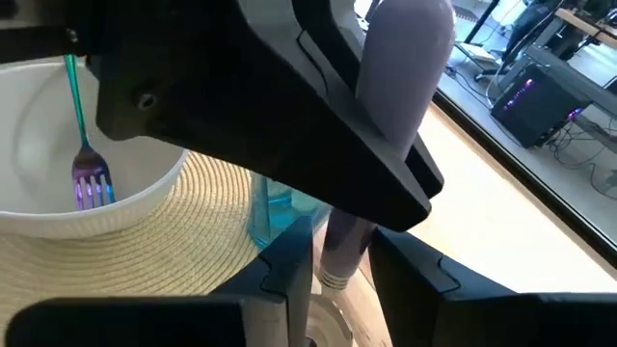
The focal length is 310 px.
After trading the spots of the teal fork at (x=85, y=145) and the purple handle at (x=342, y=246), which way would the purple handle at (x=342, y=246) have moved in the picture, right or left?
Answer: left
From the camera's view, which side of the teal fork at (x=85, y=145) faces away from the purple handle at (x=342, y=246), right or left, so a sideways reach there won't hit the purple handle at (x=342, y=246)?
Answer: left
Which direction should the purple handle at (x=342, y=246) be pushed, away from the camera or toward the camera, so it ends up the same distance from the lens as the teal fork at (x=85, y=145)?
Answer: away from the camera
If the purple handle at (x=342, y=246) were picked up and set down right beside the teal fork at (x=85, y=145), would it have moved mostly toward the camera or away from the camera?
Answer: away from the camera
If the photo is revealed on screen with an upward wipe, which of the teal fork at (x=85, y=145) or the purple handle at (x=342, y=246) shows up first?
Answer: the purple handle
